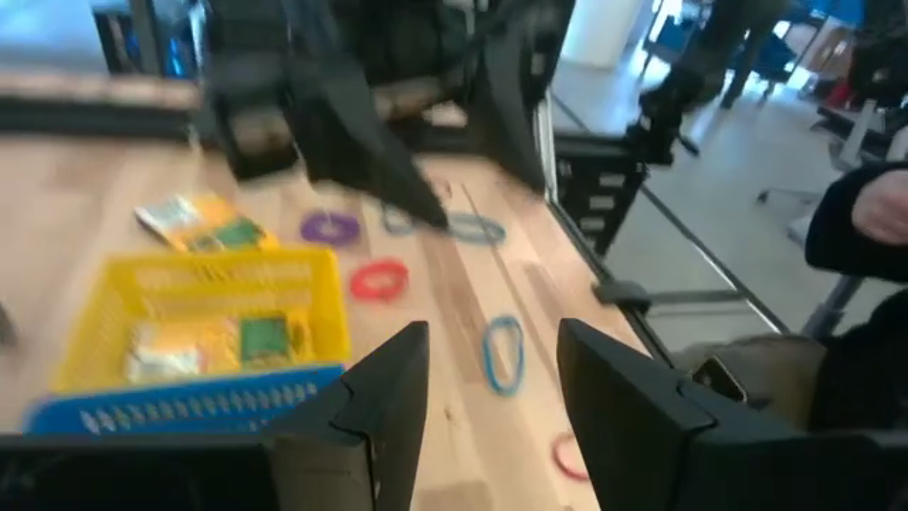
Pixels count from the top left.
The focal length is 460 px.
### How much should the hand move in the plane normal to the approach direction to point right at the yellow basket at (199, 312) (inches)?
8.1 in left; 3.9 in down

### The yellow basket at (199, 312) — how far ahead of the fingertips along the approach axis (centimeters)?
~21.3 cm

